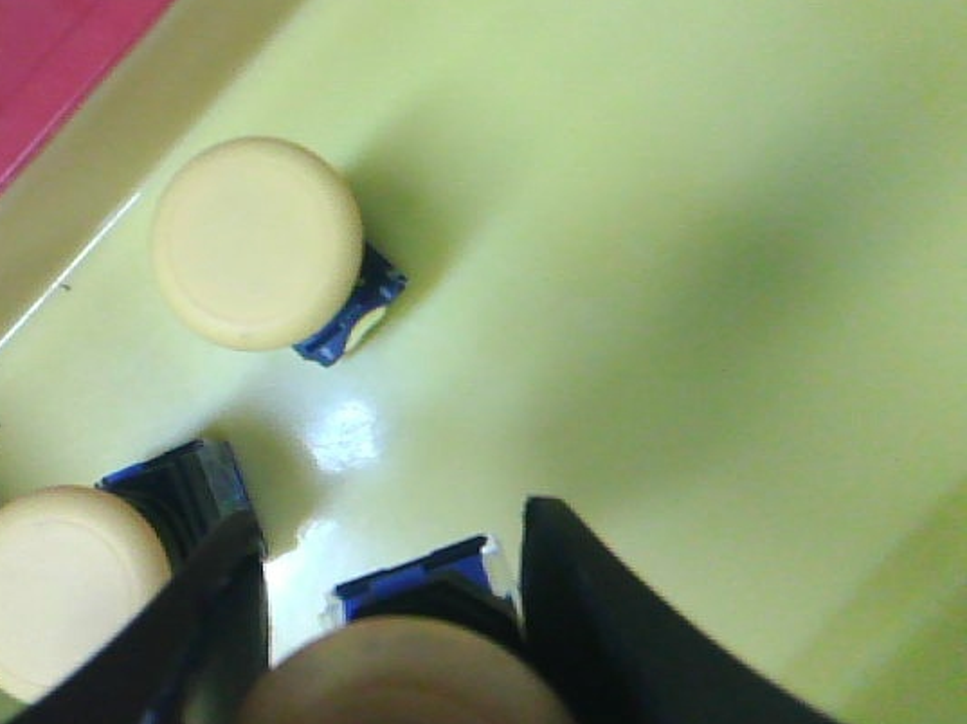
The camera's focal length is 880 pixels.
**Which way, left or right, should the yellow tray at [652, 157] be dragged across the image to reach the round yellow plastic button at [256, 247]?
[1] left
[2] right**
1

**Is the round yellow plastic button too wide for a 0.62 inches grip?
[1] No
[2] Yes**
2

